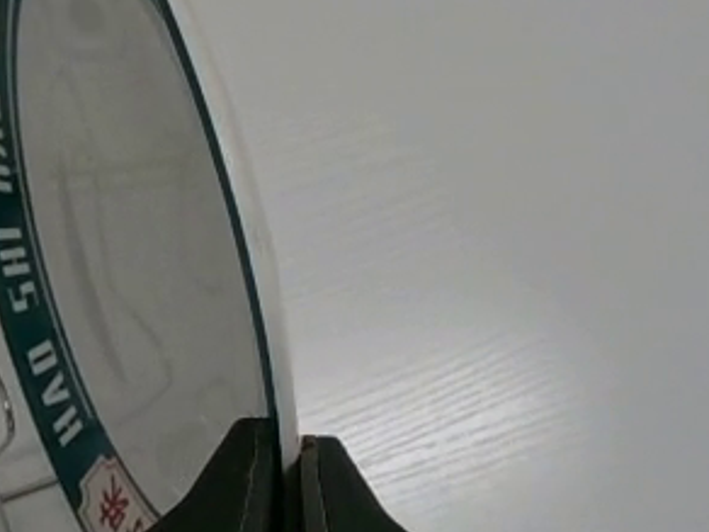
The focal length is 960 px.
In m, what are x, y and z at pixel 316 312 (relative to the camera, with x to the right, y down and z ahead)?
(-0.015, 0.018, 0.373)

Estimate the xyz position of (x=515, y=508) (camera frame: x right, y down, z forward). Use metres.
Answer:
(0.062, 0.094, 0.367)

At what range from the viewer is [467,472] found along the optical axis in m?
0.367

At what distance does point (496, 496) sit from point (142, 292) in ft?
0.697

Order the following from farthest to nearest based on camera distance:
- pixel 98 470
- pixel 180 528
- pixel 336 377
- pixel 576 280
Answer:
pixel 576 280 → pixel 336 377 → pixel 98 470 → pixel 180 528

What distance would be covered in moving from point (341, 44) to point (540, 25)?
90 millimetres

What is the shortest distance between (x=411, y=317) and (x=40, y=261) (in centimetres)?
18.3

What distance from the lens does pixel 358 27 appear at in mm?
410

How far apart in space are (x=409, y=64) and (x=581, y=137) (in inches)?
3.15

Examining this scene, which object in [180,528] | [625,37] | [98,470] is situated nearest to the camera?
[180,528]

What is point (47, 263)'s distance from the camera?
0.226 metres

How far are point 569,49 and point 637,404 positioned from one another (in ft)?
0.513

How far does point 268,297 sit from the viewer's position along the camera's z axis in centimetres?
13.2

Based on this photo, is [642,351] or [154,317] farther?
[642,351]

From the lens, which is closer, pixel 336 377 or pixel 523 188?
pixel 336 377

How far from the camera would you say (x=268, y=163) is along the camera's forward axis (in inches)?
15.17

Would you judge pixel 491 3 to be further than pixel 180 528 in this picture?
Yes

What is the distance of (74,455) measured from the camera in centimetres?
22.9

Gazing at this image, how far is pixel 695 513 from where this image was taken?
38.2 cm

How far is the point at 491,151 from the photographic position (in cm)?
40.7

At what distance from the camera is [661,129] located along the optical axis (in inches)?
16.79

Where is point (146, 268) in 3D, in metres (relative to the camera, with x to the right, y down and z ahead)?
(-0.043, 0.001, 0.195)

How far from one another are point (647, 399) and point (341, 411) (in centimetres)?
12.6
